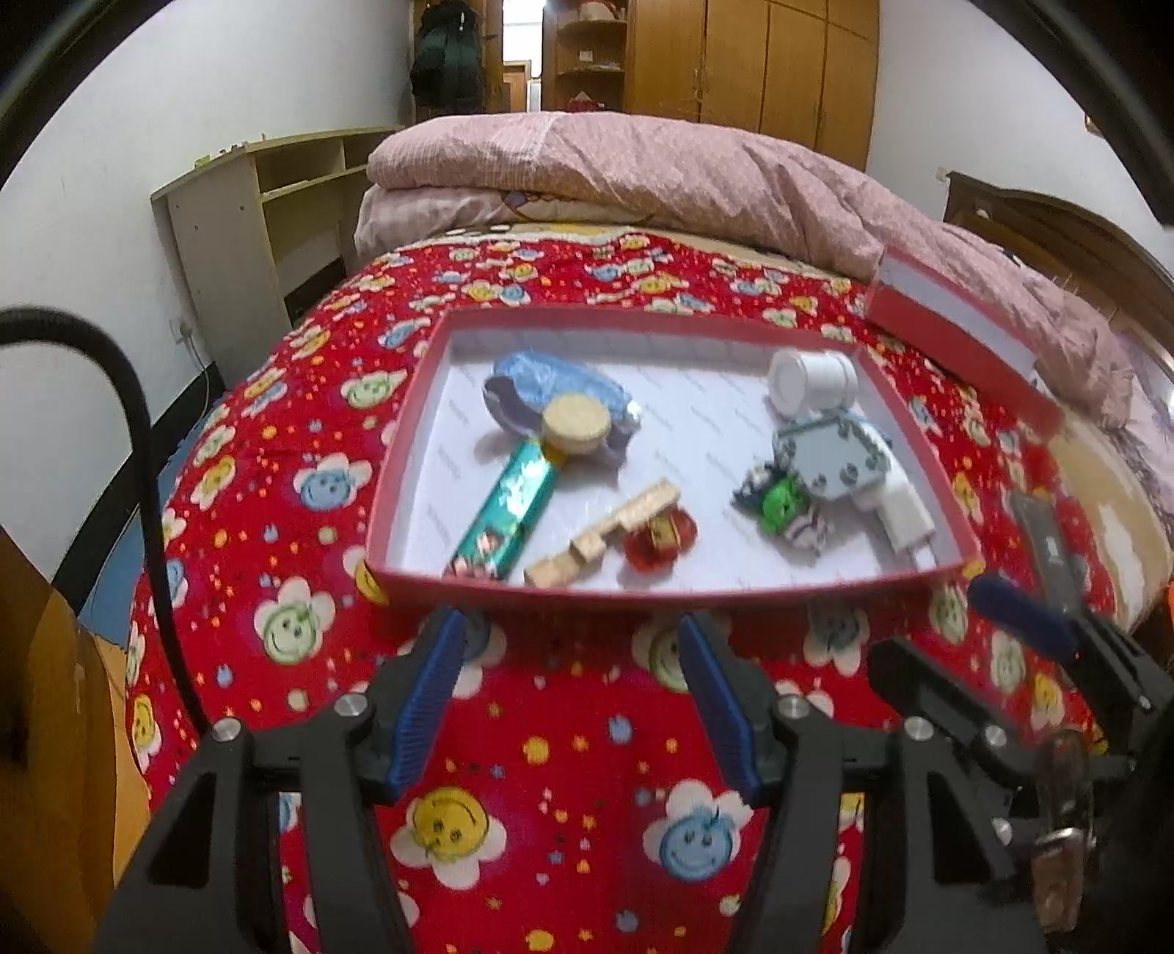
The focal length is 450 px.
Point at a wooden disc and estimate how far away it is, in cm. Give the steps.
Pixel: (577, 422)
Edges: (545, 408), (604, 438)
Size in pixels = √((604 − 545)² + (438 − 408)²) = 66 px
Physical size ≈ 3.0 cm
Depth = focal length × physical size ÷ size in pixels = 450 × 3.0 ÷ 66 = 20.5 cm
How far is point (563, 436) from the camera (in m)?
0.194
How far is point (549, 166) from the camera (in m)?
0.561
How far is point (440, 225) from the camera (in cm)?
61.8
